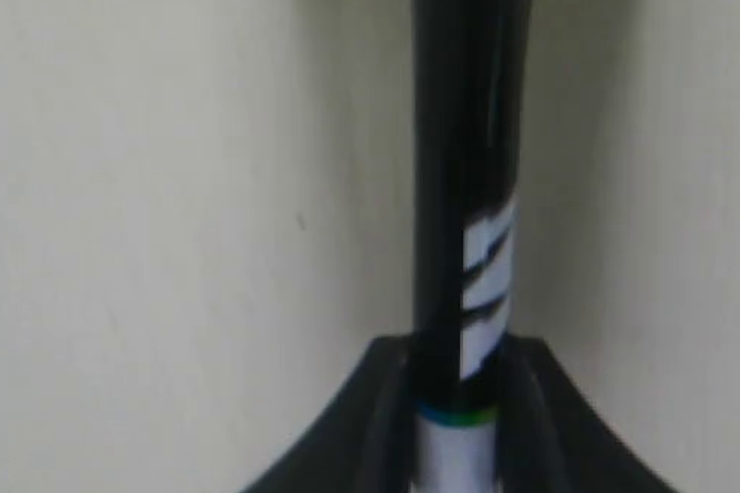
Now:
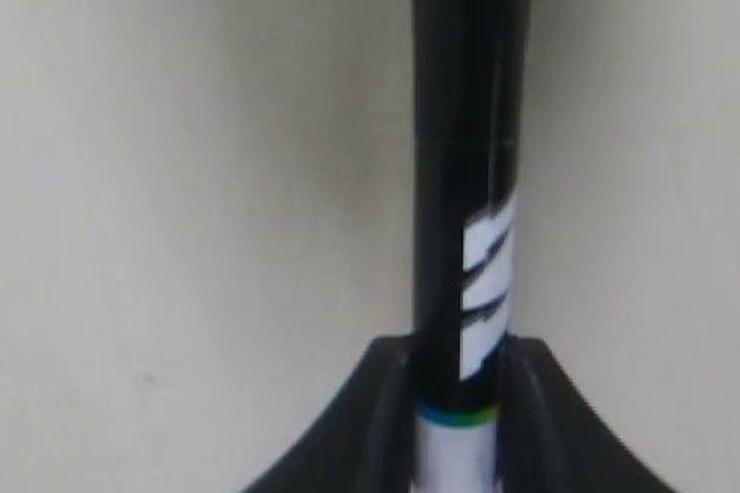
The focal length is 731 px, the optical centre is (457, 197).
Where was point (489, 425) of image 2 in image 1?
moved
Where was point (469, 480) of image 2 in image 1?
moved
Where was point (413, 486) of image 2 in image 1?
moved
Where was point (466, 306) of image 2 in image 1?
moved
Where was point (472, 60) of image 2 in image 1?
moved
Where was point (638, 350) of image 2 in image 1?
out of view
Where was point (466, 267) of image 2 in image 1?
moved
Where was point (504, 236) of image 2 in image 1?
moved
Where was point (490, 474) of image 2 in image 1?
moved
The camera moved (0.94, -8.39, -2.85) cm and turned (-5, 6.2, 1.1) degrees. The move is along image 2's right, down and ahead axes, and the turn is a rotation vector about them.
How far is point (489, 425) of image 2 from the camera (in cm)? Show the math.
Match in image 1: it moved, so can't triangulate
Estimated depth ≈ 10.3 cm
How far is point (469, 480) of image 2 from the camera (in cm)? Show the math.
Match in image 1: it moved, so can't triangulate
Estimated depth ≈ 10.5 cm
